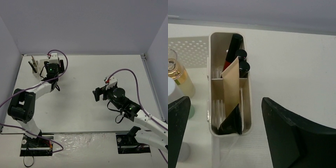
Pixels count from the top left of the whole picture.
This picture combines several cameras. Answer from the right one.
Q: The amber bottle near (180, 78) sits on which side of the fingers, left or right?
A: Left.
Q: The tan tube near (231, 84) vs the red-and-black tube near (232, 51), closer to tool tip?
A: The tan tube.
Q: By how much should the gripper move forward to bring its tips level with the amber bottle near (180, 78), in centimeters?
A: About 6.7 centimetres.
